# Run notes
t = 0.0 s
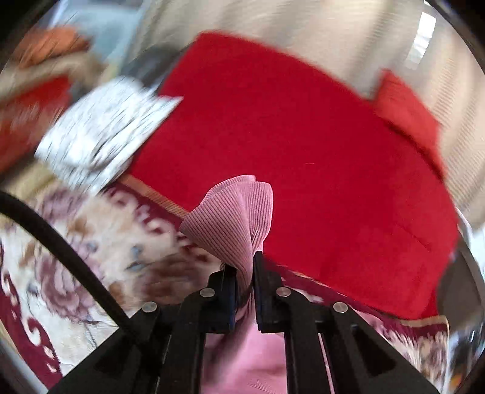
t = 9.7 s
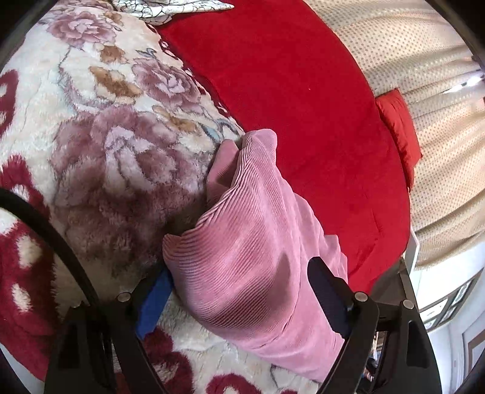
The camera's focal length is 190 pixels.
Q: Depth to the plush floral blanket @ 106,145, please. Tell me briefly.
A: Somewhere near 11.1 cm.
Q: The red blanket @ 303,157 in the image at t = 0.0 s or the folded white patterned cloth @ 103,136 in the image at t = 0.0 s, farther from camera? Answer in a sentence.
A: It's the red blanket.
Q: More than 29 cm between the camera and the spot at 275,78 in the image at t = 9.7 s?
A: yes
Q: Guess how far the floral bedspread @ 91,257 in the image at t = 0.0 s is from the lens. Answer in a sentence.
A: It's about 21.0 cm away.
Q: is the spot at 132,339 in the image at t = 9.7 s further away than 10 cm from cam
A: no
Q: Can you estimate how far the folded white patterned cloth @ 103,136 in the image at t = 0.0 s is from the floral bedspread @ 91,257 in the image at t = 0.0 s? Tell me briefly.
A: About 24.3 cm, straight-line.
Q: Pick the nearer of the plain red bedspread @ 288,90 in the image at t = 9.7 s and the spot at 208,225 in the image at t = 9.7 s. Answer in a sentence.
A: The closer one is the spot at 208,225 in the image at t = 9.7 s.
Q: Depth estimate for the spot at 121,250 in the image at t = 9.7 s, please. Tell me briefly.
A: Approximately 9.7 cm.
